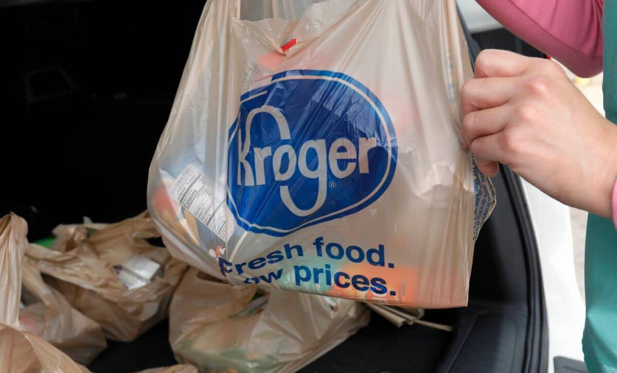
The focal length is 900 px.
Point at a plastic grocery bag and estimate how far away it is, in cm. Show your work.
Location: (109, 277)
Opposite edges: (30, 245), (170, 298)
Apparent size = √((170 − 30)² + (298 − 245)²) = 150 px
Real size ≈ 27.0 cm
Distance = focal length × real size / apparent size = 900 × 27.0 / 150 = 162.0 cm
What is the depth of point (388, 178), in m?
1.01
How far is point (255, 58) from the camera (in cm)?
107.7
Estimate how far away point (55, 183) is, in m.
2.09
